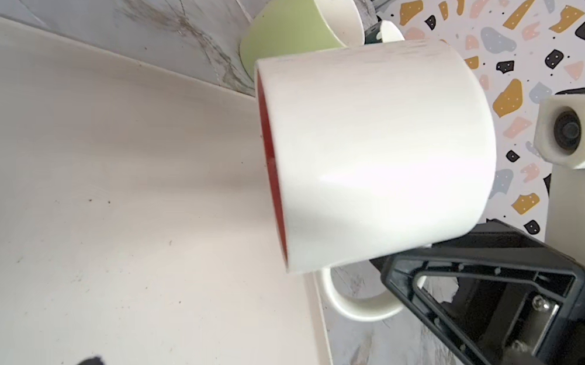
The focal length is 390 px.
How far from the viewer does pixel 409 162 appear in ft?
0.43

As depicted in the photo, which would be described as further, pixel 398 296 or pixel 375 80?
pixel 398 296

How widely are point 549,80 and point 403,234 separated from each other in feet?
2.06

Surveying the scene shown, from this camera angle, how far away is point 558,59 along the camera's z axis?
603 millimetres

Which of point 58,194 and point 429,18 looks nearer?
point 58,194

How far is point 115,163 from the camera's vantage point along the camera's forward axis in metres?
0.26

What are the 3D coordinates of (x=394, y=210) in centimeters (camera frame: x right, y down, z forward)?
(3.6, 0.9, 13.8)

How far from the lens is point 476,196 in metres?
0.14

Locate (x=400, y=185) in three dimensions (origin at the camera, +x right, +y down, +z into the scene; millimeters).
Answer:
(37, 1, 134)

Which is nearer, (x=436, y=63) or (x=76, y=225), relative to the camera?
(x=436, y=63)

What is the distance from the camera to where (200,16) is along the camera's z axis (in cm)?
35.6

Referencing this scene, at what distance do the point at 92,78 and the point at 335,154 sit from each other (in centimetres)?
20.1

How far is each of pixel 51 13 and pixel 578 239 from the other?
0.33 metres

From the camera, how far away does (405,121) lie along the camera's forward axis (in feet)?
0.43

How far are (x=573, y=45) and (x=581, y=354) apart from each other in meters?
0.60

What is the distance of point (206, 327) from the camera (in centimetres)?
27.3

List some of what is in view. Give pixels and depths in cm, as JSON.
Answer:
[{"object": "mug", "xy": [374, 159], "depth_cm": 13.1}]

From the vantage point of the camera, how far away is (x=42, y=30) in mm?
245
